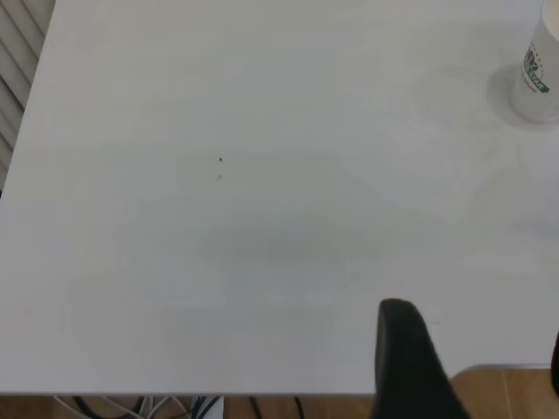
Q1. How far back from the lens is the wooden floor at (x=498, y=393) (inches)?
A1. approx. 47.8 inches

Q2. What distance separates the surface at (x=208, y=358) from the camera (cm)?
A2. approx. 45.9 centimeters

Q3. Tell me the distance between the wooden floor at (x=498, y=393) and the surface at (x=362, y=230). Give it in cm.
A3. approx. 89.7 centimeters

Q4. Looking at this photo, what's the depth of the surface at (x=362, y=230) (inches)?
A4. approx. 20.2 inches

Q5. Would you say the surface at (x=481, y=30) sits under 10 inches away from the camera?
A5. no

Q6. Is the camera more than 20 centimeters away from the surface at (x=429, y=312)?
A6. yes

